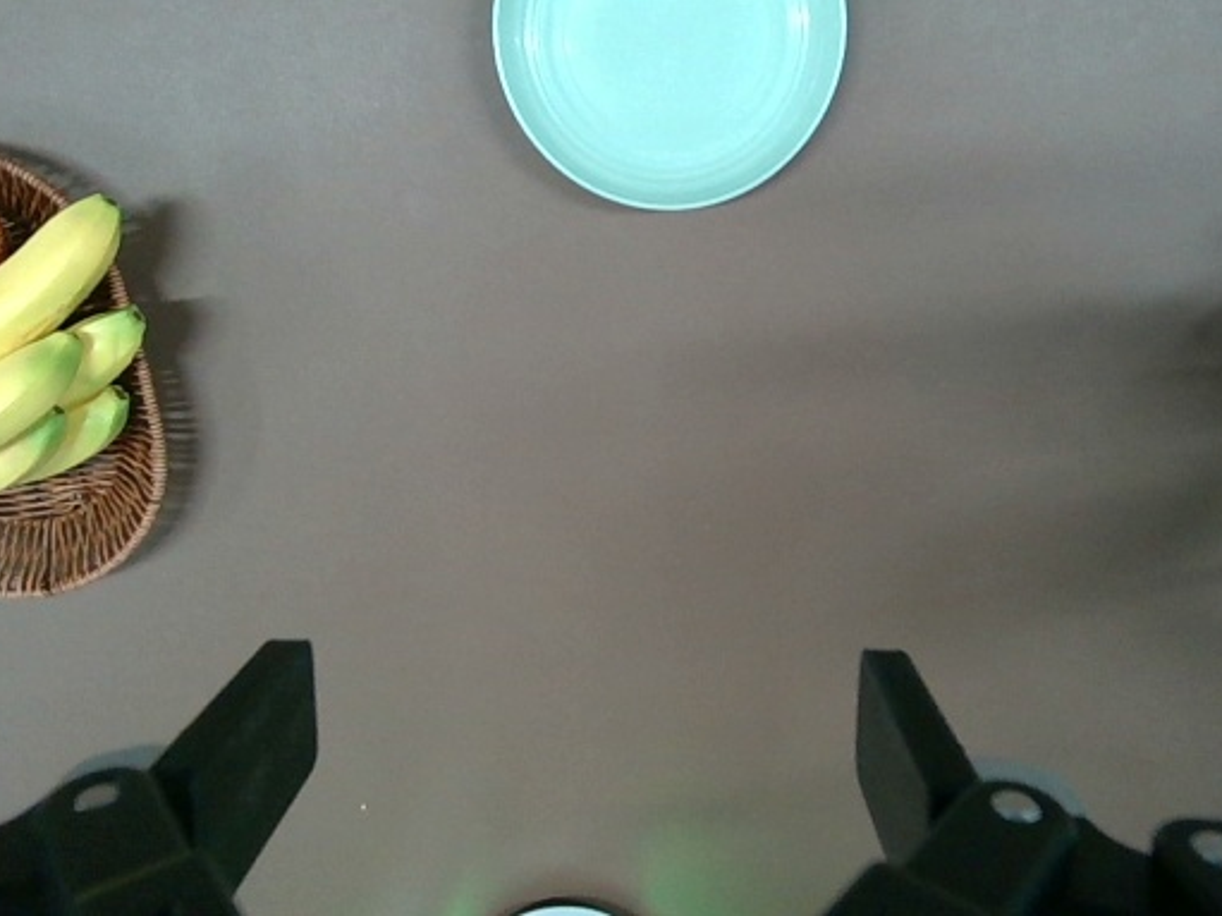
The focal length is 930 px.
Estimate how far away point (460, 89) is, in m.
0.54
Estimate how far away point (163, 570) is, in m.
0.61
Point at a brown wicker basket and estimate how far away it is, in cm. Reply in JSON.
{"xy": [41, 529], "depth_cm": 58.7}
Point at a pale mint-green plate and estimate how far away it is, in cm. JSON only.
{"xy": [670, 22], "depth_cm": 53.5}
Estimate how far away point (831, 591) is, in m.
0.63
